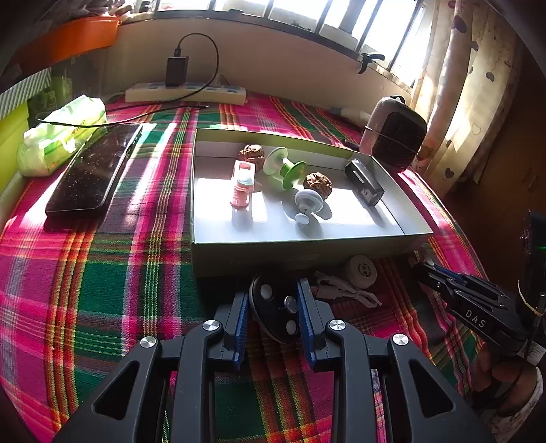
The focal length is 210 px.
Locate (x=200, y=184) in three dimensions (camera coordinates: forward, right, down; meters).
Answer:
(0.182, -0.066, -0.043)

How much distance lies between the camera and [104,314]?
0.093 m

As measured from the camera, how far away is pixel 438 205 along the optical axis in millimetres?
364

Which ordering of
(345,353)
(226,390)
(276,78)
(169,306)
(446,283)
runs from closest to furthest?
(345,353), (226,390), (169,306), (446,283), (276,78)

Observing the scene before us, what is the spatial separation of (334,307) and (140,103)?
1.499 ft

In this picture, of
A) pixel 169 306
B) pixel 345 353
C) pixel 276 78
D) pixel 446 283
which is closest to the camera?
pixel 345 353

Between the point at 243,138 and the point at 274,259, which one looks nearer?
the point at 274,259

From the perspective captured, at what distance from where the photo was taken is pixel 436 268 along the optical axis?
6.83 inches

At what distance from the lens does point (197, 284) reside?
0.127 m

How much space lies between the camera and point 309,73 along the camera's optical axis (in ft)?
1.479

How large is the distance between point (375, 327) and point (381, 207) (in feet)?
0.554

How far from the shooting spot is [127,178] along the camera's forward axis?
0.167m

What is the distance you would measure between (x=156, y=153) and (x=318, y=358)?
242 mm

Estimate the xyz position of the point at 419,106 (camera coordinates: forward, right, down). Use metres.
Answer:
(0.429, 0.440, -0.374)

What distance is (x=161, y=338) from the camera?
0.099 metres

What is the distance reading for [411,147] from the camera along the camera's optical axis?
1.005 feet

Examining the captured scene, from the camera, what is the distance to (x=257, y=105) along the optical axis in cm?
39.9

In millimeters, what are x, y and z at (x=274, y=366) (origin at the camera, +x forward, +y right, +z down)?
(107, 1, 80)

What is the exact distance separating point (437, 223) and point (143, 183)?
449mm

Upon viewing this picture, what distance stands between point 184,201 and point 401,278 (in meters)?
0.220

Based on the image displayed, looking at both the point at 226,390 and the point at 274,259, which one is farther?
the point at 274,259

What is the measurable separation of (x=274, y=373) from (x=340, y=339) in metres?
0.060

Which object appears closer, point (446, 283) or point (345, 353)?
point (345, 353)
